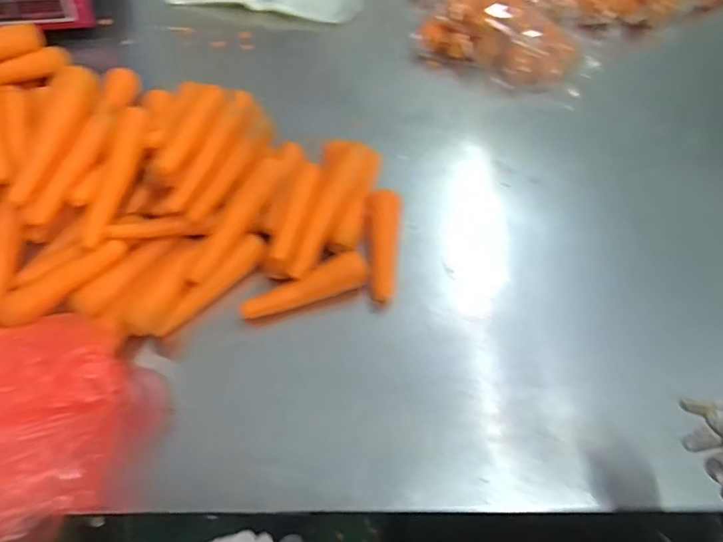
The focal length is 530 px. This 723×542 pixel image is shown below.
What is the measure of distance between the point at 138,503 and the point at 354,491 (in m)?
0.216

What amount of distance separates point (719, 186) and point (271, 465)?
0.818m

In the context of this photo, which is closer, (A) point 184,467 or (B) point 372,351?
(A) point 184,467

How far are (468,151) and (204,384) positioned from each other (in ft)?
1.678

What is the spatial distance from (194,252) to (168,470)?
9.71 inches

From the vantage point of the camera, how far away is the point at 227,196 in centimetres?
64.6

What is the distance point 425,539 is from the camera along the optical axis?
1163 millimetres

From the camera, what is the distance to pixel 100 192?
63.1 cm

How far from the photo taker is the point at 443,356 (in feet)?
2.104

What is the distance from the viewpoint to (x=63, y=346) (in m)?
0.557

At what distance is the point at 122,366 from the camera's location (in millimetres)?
589

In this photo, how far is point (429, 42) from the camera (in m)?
0.841

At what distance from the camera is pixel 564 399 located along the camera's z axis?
60.1cm

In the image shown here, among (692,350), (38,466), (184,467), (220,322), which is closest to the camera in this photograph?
(38,466)

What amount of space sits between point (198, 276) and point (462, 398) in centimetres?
34.2

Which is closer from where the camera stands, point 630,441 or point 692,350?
point 630,441

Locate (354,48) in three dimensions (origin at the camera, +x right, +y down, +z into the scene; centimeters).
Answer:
(-1.2, -38.7, 92.4)

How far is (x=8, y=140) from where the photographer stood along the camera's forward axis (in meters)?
0.643

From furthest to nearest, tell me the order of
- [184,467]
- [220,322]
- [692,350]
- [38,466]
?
[692,350] → [220,322] → [184,467] → [38,466]

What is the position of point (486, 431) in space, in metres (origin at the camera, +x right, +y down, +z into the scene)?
(0.141, 0.181, 0.596)

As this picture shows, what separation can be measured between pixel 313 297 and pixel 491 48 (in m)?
0.502

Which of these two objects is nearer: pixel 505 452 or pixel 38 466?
pixel 38 466

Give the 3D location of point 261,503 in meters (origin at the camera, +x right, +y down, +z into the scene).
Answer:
(-0.103, 0.241, 0.551)
